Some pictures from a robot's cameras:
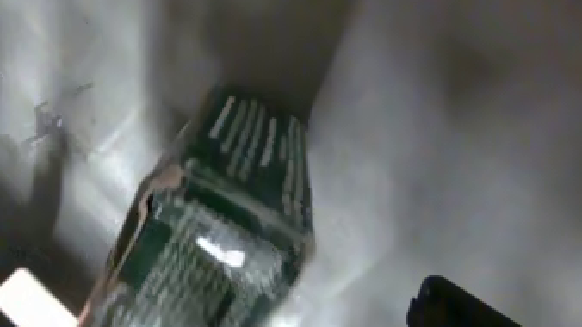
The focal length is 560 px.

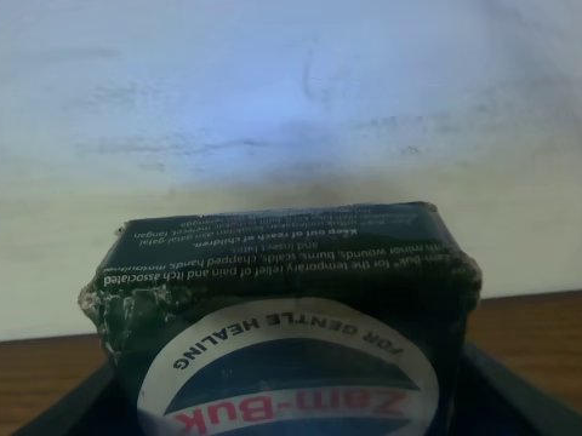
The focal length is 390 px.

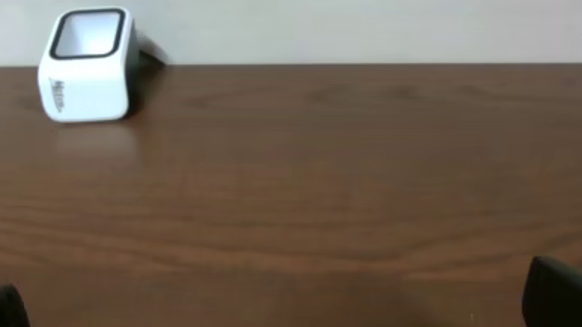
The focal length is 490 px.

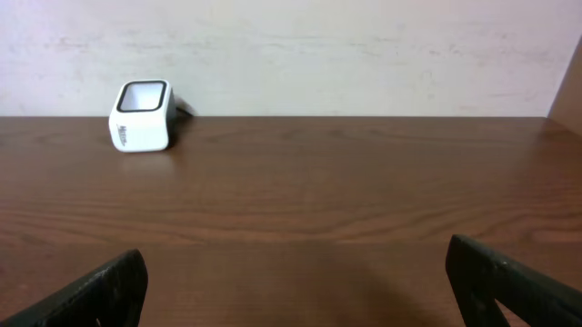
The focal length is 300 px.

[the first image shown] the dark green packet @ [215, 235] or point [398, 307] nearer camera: the dark green packet @ [215, 235]
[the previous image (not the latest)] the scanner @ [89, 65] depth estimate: 0.472 m
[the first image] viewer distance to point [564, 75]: 0.131 m
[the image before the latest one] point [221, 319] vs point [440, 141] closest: point [221, 319]
